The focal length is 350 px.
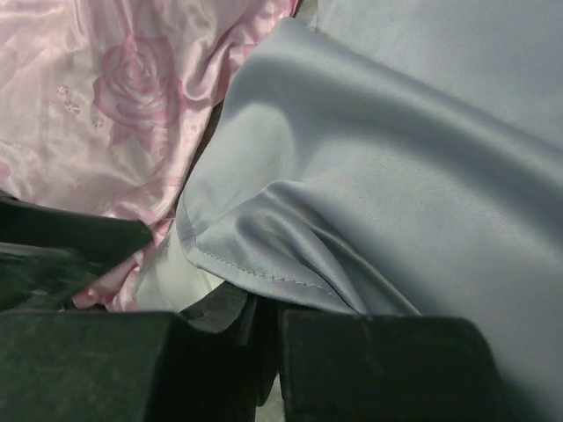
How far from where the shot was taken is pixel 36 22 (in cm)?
32.5

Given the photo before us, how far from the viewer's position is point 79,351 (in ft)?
0.103

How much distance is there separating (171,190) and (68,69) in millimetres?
159

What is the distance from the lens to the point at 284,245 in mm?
104

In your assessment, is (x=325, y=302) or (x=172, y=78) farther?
(x=172, y=78)

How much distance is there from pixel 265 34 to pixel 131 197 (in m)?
0.249

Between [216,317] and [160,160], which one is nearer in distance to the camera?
[216,317]

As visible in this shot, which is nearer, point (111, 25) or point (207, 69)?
point (111, 25)

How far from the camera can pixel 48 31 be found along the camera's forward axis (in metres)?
0.327

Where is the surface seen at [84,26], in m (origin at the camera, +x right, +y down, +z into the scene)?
(-0.198, -0.177, 0.331)

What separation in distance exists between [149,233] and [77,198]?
25.2cm

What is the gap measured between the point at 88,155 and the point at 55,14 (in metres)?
0.134

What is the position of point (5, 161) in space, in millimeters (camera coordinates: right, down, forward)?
(-279, -47, 336)

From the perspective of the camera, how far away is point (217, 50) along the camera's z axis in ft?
1.314

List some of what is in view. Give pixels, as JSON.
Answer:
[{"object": "pillowcase", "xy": [378, 176]}]

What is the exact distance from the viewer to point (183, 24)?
37.5cm

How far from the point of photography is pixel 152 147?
1.320 ft

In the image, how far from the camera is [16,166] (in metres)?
0.340
